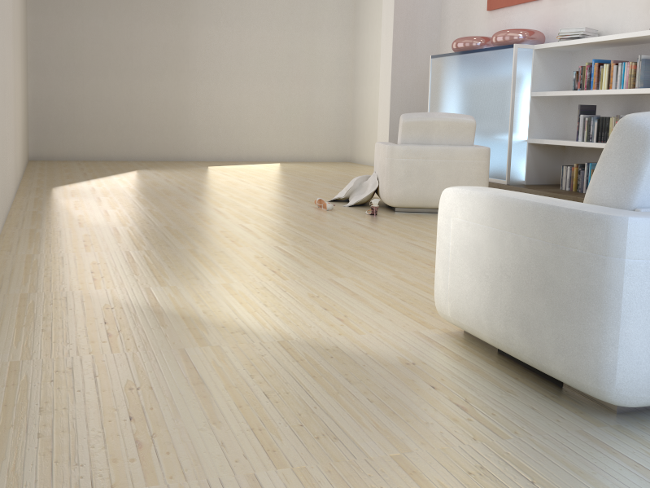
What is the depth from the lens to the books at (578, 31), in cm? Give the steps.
Opposite edges: (559, 30), (597, 30)
Real size parallel to the image plane ≈ 37.0 cm
Size in pixels = 597 − 559 = 38 px
Focal length ≈ 720 px
Distance from the camera = focal length × real size ÷ size in pixels = 720 × 37.0 ÷ 38 = 701.1 cm
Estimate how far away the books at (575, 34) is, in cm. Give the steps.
Opposite edges: (557, 33), (598, 34)
Real size parallel to the image plane ≈ 38.7 cm
Size in pixels = √((598 − 557)² + (34 − 33)²) = 41 px
Distance from the camera = focal length × real size ÷ size in pixels = 720 × 38.7 ÷ 41 = 679.6 cm
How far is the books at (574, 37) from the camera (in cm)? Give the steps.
Opposite edges: (557, 37), (597, 36)
Real size parallel to the image plane ≈ 38.5 cm
Size in pixels = √((597 − 557)² + (37 − 36)²) = 40 px
Distance from the camera = focal length × real size ÷ size in pixels = 720 × 38.5 ÷ 40 = 693.0 cm
